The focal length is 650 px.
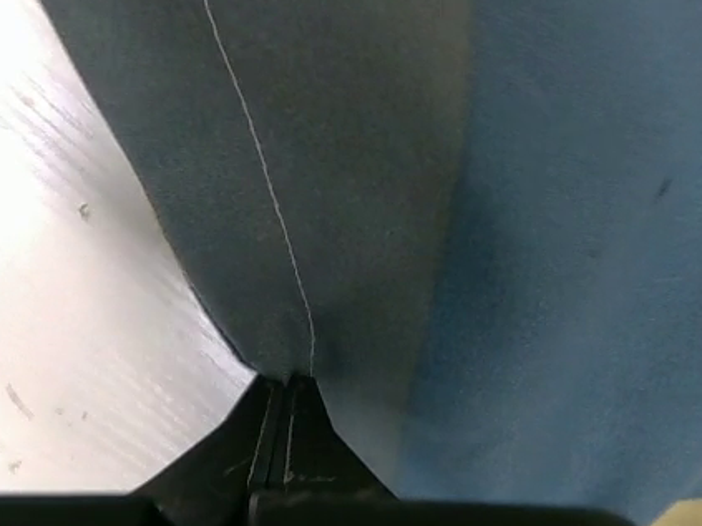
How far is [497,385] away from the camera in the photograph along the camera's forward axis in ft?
0.52

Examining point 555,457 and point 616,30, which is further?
point 555,457

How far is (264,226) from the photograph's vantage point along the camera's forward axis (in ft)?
0.43

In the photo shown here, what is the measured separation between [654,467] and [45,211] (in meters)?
0.16

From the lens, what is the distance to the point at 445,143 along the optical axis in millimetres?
124

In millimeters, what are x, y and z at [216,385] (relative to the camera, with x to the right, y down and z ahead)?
(-32, 29, 151)

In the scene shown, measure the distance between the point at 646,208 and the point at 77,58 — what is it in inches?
4.41

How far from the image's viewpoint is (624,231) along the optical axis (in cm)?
13.9

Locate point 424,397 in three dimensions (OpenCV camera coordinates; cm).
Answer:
(1.8, 3.3, 15.9)

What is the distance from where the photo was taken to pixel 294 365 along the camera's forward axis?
15.1 centimetres

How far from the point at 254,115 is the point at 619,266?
84 millimetres

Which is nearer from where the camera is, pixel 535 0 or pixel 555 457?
pixel 535 0

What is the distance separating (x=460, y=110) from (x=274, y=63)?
35 mm

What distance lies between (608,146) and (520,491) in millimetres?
98

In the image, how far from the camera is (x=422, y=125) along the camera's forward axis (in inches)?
4.80

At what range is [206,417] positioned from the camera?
0.16 meters

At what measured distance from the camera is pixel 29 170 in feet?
0.39

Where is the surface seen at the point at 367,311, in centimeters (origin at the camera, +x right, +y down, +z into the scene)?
(0.3, 1.1, 14.4)

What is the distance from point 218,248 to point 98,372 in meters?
0.04

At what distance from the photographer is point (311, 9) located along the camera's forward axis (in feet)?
0.35
